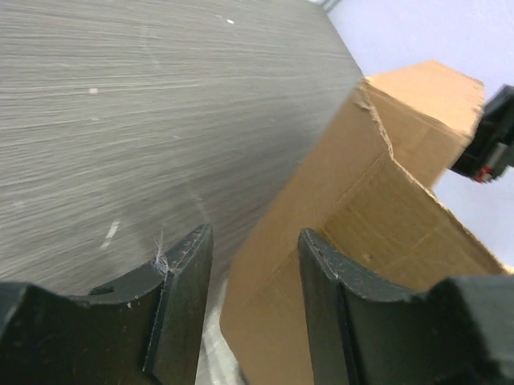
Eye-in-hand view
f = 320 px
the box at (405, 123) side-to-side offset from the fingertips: Right 7.3 cm.
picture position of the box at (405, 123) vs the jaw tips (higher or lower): Higher.
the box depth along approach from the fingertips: 4.0 cm.
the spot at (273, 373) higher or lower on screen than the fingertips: Lower.
